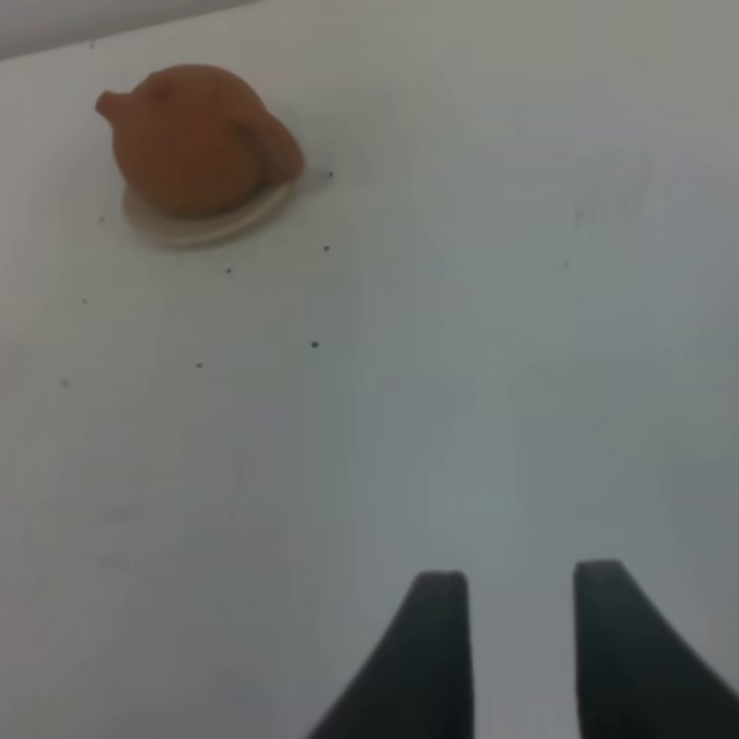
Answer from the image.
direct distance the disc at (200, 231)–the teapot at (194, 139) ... 59 millimetres
